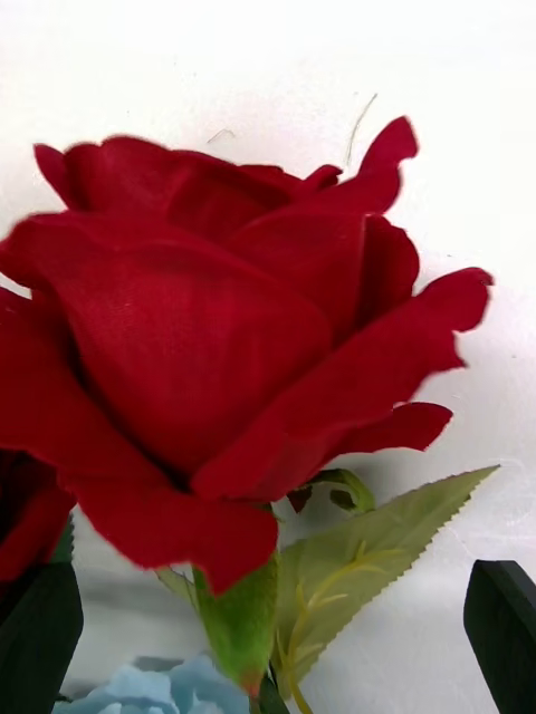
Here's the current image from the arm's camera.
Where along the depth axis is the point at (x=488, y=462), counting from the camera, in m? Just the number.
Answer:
0.114
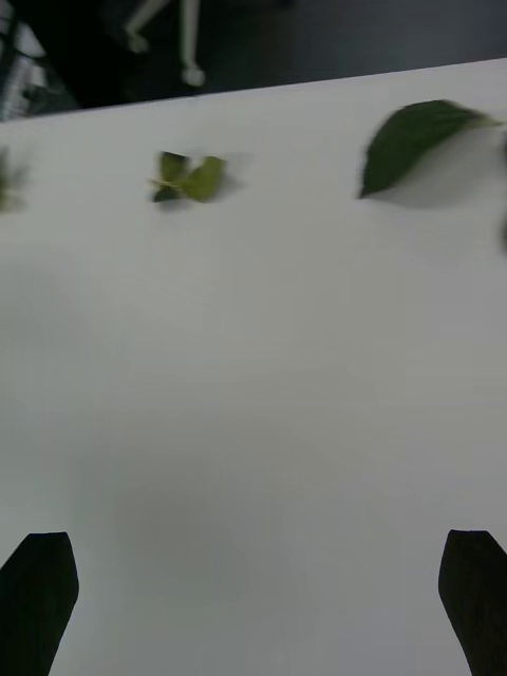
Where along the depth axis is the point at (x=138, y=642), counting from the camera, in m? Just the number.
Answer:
0.381
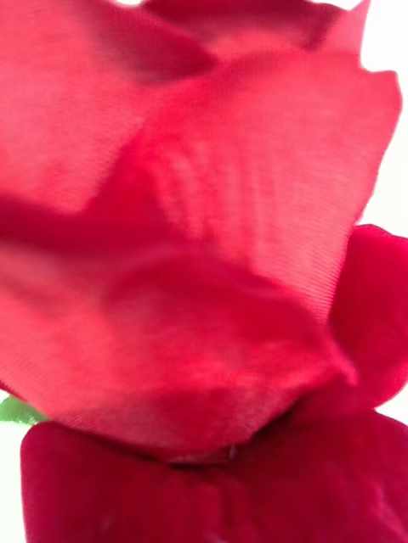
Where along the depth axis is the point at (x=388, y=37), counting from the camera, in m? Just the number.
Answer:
0.231
